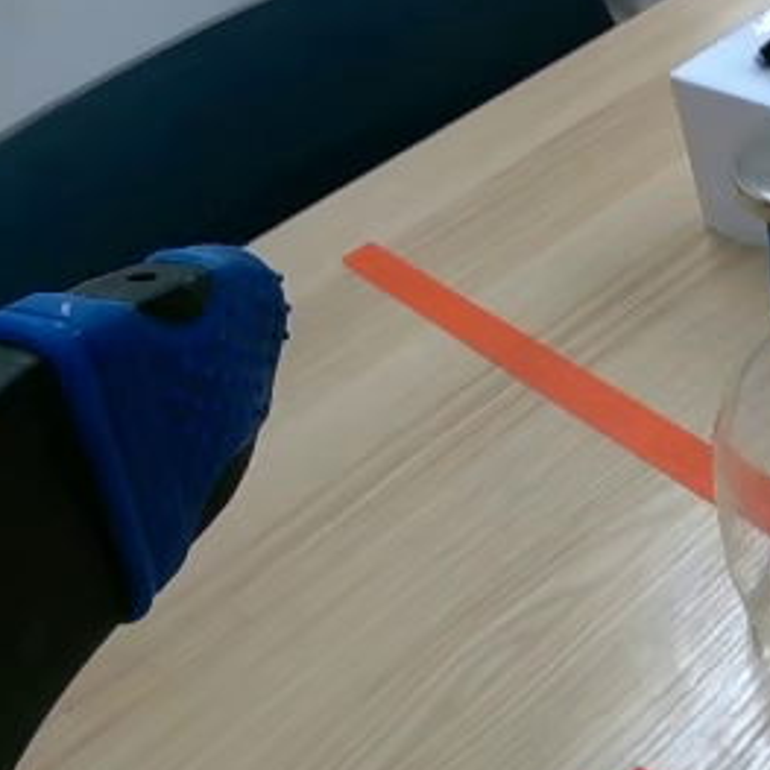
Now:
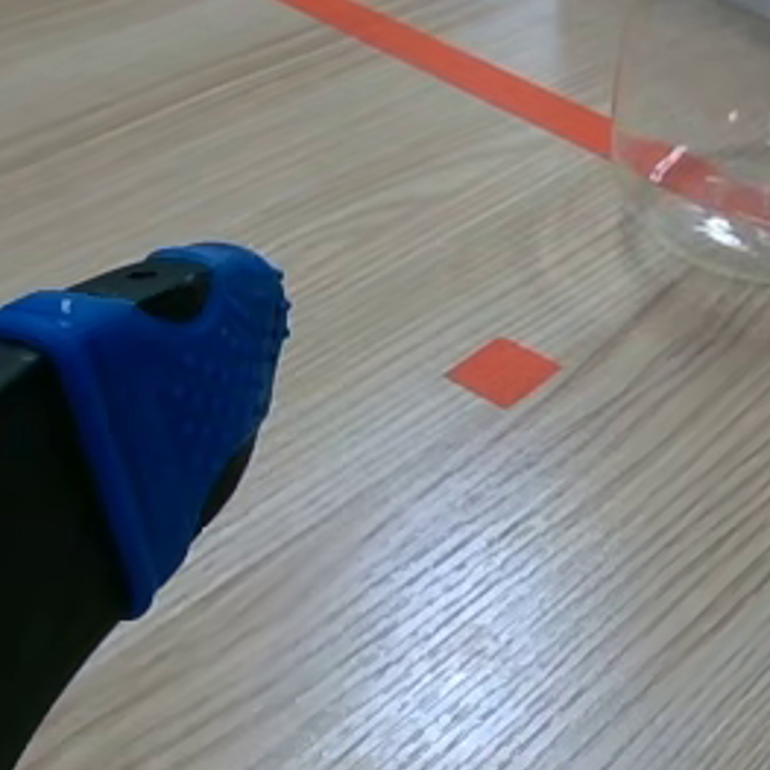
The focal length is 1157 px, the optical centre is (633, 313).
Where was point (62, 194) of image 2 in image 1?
[289, 606]
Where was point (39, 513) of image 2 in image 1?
on the gripper
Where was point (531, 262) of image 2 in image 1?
[669, 665]
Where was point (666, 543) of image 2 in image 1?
out of view
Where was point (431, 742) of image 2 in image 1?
out of view
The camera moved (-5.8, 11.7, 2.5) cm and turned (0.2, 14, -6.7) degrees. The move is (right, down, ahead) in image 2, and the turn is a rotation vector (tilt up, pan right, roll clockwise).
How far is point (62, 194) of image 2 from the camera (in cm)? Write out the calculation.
Match in image 1: (289, 606)
Lens distortion: small
Corrected for the turn = (289, 606) rotated by (-0.2, -14, 6.7) degrees = (-88, 580)
Shift in y = 580 - 194 = 386 px
Pixels from centre = 580 - 313 = 267 px
Depth = (focal length * move down - pixels from centre * move ahead) / shift = (1157 * 11.7 - 267 * 2.5) / 386 = (13536.9 - 667.5) / 386 = 12869.4 / 386 = 33.3 cm
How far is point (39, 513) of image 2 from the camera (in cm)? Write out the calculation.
Match in image 1: it moves with the camera, so can't triangulate
Depth by eye ≈ 8.2 cm
